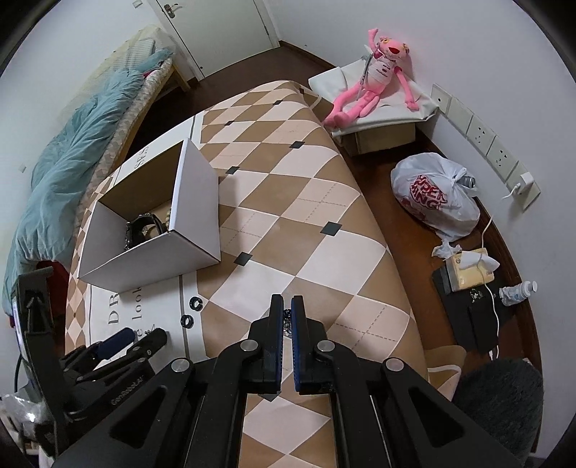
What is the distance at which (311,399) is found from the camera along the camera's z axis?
13.8 cm

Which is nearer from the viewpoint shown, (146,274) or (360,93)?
(146,274)

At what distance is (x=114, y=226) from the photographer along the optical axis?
254mm

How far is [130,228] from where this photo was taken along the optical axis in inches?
9.01

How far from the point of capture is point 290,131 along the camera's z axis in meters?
0.259

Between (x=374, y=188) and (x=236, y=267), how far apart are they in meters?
0.637

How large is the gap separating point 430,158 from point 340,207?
54.5 centimetres

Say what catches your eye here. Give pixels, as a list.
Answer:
- silver chain (287, 324)

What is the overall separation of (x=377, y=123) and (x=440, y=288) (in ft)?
1.696

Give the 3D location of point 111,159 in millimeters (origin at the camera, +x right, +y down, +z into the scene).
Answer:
(-634, -310, 576)

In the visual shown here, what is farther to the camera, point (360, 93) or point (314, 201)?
point (360, 93)

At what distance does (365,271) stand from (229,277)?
120 mm

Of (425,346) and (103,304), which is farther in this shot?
(425,346)

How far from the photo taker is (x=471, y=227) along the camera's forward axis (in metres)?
0.484

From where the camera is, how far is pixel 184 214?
0.164m

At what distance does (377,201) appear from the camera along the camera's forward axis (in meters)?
0.672

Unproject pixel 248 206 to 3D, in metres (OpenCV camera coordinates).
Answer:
(-0.039, -0.039, 0.226)

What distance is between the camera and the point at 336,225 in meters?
0.188
